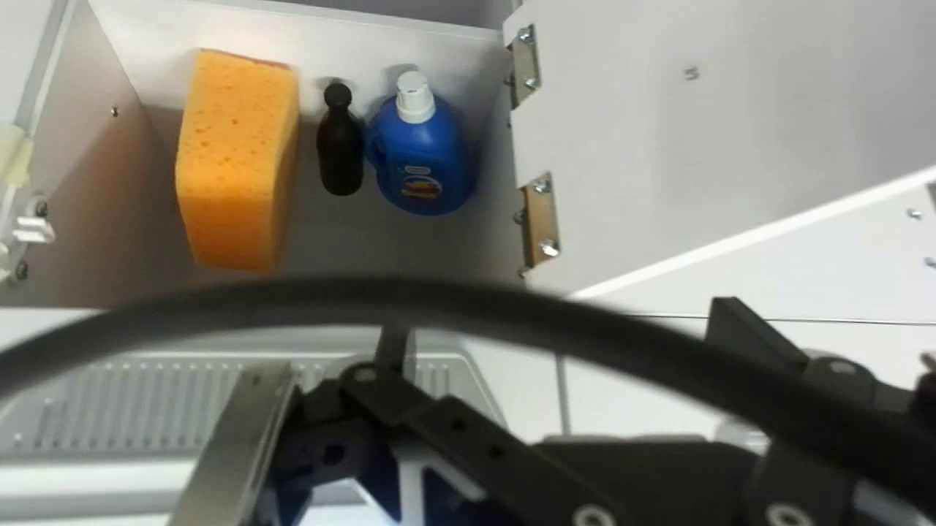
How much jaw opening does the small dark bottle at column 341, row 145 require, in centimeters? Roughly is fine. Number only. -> 3
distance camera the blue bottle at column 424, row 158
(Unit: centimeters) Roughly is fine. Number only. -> 36
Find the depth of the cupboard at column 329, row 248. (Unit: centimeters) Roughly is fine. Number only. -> 42
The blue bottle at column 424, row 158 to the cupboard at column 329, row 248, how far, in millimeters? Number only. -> 116
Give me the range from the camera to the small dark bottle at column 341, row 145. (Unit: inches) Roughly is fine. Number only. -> 15
